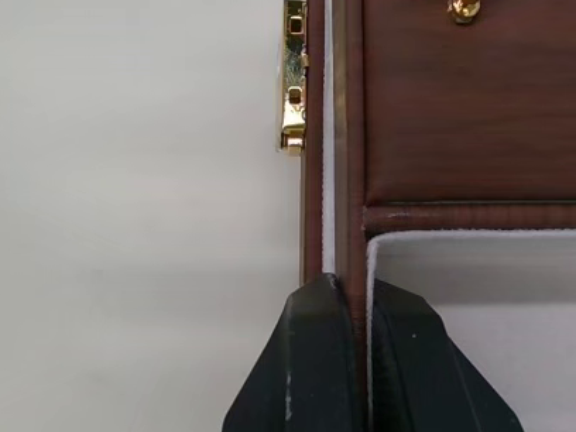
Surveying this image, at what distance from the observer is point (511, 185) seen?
0.081 metres

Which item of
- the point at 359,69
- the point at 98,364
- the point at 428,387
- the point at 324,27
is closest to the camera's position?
the point at 428,387

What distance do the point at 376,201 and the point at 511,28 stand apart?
37 mm

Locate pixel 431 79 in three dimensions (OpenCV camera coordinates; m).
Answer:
(0.022, -0.021, 0.085)

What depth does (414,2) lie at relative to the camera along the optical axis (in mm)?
89

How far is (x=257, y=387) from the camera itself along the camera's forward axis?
0.067 meters

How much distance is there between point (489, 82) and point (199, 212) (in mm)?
104

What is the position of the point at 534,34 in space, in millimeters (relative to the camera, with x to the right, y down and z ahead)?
(40, -29, 88)

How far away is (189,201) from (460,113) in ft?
0.339

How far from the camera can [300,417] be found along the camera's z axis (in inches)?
2.38

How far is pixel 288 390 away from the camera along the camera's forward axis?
64 millimetres

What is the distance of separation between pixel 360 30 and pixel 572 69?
0.034m

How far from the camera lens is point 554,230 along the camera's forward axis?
0.268 ft

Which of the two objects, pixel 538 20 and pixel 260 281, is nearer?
pixel 538 20

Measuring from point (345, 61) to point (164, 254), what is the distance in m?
0.098

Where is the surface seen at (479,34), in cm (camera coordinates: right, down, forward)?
(3.0, -2.9, 8.8)

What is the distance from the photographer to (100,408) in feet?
0.512

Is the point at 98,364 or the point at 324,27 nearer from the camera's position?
the point at 324,27

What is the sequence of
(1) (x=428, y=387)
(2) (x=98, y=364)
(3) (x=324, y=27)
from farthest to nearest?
(2) (x=98, y=364) > (3) (x=324, y=27) > (1) (x=428, y=387)

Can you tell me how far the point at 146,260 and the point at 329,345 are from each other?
4.24 inches

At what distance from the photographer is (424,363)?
67mm

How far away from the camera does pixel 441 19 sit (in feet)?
0.289

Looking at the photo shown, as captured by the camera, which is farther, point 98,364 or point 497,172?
point 98,364
